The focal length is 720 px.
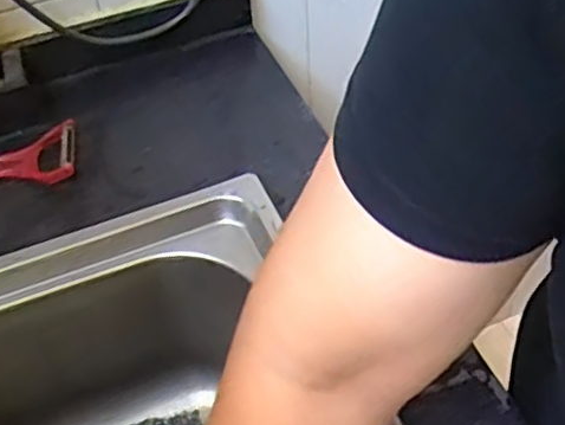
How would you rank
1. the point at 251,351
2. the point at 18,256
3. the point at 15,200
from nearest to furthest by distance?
the point at 251,351
the point at 18,256
the point at 15,200

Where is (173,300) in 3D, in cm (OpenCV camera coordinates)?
(-8.4, 6.7, 55.5)

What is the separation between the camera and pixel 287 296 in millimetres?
311

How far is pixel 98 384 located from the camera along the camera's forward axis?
1.895ft

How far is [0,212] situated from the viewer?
21.86 inches

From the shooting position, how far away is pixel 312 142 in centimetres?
56.6

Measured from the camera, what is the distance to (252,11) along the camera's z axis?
0.708 metres

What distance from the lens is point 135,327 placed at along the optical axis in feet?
1.830

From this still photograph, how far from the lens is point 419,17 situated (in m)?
0.274

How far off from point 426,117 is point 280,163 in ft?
0.940

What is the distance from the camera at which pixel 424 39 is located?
27.4cm

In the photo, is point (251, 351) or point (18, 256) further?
point (18, 256)

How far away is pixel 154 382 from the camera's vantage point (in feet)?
1.955

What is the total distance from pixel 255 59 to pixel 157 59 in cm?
8.8

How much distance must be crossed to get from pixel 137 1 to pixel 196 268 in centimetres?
26.8

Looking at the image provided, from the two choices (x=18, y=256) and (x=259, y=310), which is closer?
(x=259, y=310)

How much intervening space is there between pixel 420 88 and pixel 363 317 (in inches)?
3.73

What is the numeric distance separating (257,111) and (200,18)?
11.8 centimetres

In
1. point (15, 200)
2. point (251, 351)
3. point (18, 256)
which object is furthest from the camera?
point (15, 200)

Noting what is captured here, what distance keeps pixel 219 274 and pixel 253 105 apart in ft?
0.517

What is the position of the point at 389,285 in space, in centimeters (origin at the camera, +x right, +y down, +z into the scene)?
(4.3, 3.0, 29.3)

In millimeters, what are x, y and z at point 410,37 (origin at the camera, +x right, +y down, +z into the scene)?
(49, -67, 277)

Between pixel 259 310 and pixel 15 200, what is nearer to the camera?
pixel 259 310
